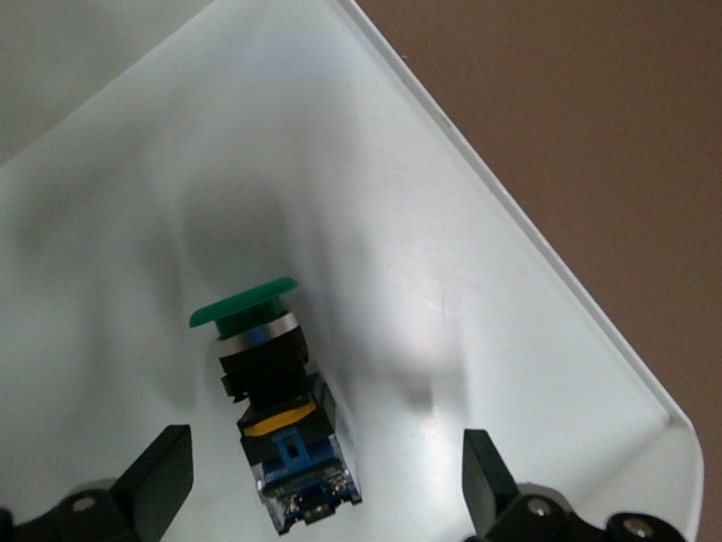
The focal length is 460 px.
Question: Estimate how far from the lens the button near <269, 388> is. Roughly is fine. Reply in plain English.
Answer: The button near <269, 388> appears at a camera distance of 15 centimetres.

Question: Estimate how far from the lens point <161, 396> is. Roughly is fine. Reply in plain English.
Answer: Point <161, 396> appears at a camera distance of 18 centimetres.

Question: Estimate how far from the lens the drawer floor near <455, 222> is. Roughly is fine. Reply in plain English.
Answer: The drawer floor near <455, 222> appears at a camera distance of 18 centimetres.

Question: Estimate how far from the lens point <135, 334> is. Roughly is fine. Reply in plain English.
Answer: Point <135, 334> appears at a camera distance of 18 centimetres.

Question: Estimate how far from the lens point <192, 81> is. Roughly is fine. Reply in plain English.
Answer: Point <192, 81> appears at a camera distance of 18 centimetres.

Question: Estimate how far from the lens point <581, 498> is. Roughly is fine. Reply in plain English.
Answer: Point <581, 498> appears at a camera distance of 19 centimetres.

